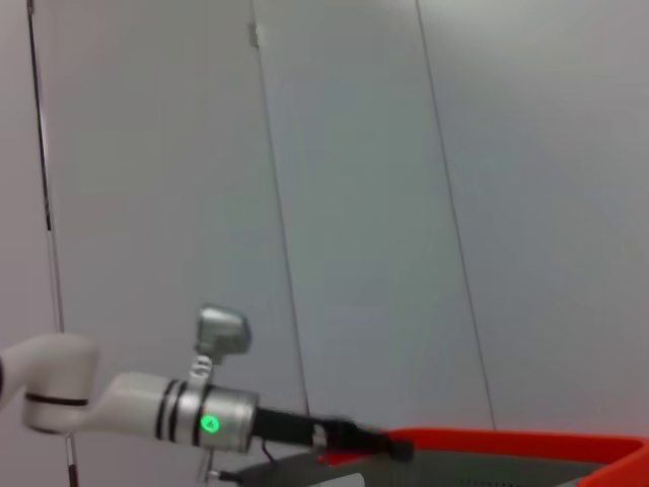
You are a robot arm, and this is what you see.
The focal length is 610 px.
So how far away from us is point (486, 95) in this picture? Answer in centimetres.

67.3

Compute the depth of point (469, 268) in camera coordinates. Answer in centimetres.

70.2

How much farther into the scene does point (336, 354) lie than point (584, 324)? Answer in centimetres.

36.2

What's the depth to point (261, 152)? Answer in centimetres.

104.5

